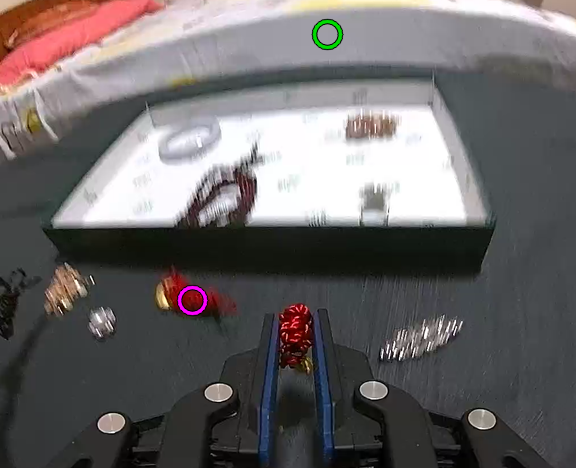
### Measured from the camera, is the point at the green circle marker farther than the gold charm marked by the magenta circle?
yes

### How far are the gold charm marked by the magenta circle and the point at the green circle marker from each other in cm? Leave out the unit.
47.4

